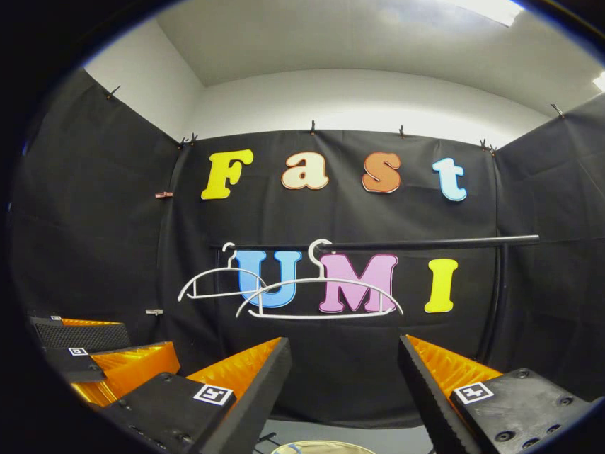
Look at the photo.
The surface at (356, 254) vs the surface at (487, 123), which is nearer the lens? surface at (356, 254)
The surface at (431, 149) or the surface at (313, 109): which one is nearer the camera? surface at (431, 149)
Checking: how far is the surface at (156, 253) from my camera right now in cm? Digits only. 105.9
